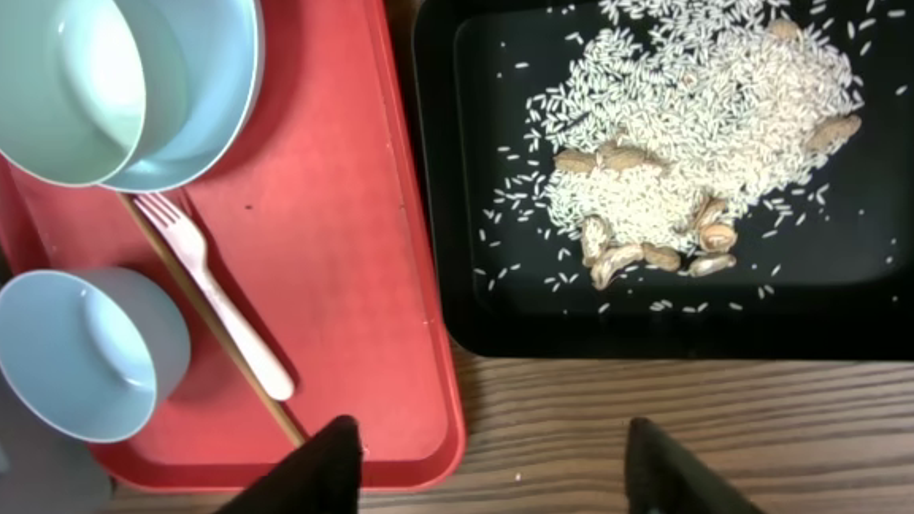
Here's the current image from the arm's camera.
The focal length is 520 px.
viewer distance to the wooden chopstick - 0.33m
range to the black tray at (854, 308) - 0.27m
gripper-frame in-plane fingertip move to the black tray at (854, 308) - Right by 0.19m, down by 0.07m
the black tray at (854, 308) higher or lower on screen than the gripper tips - Higher
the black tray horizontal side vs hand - Right
